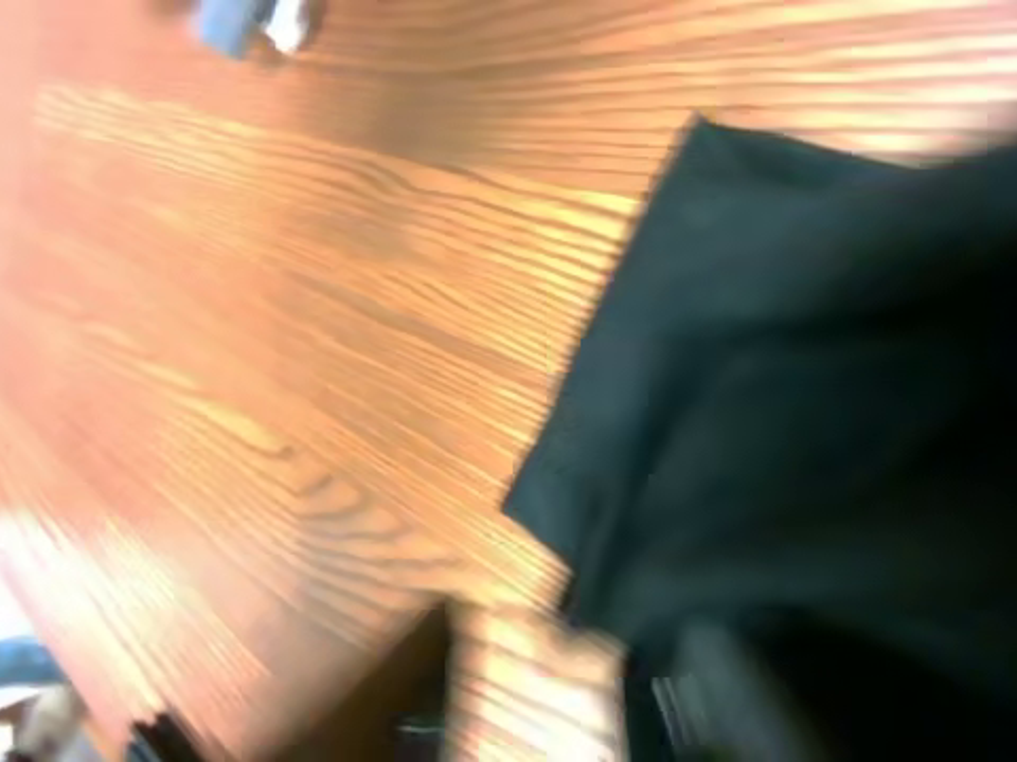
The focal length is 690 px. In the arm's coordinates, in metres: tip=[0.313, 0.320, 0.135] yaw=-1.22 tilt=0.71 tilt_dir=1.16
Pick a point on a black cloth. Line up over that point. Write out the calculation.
Black cloth: at (893, 456)
Where the gripper would land: (814, 507)
Error right in the picture ≈ 0.023 m
Error up in the picture ≈ 0.017 m
Picture right, in the arm's axes = (cos(yaw), sin(yaw)) = (cos(-1.22), sin(-1.22)) = (0.344, -0.939)
Picture up, in the arm's axes = (-sin(yaw), cos(yaw)) = (0.939, 0.344)
Move = error right × picture right + error up × picture up = 0.023 × (0.344, -0.939) + 0.017 × (0.939, 0.344) = (0.024, -0.016) m
Target = tip + move = (0.313, 0.320) + (0.024, -0.016) = (0.337, 0.304) m
Length of the move = √(0.024² + (-0.016)²) = 0.029 m
Lined up before the move (within 0.02 m)? 0.029 ≥ 0.02, so no
